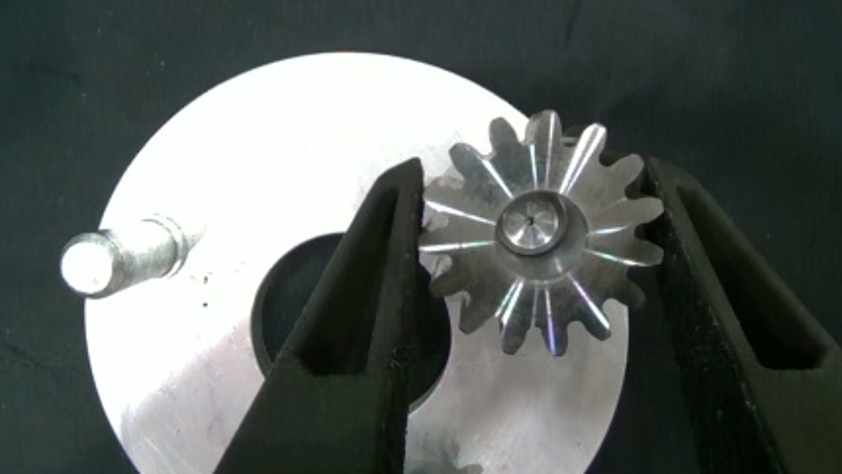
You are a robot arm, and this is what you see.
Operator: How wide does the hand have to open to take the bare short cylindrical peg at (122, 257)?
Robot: Approximately 1.4 cm.
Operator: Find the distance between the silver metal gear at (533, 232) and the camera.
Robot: Approximately 10.6 cm.
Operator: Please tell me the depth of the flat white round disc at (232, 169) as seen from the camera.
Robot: Approximately 15.3 cm.
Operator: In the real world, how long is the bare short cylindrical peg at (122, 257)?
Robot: Approximately 3.3 cm.
